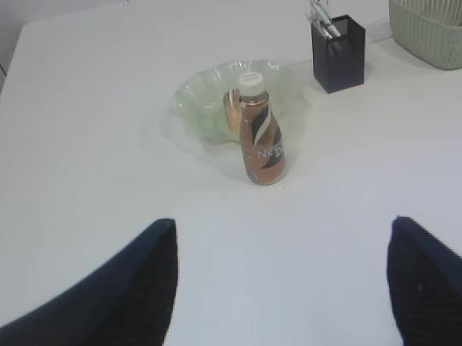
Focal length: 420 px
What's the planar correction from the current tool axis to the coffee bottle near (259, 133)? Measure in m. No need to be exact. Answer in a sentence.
Move the gripper 0.02 metres to the left and 0.11 metres down.
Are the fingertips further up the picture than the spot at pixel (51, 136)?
No.
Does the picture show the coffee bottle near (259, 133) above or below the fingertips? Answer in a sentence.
In the picture, the coffee bottle near (259, 133) is above the fingertips.
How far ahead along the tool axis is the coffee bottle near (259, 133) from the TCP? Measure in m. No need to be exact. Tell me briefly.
0.40 metres in the pointing direction.
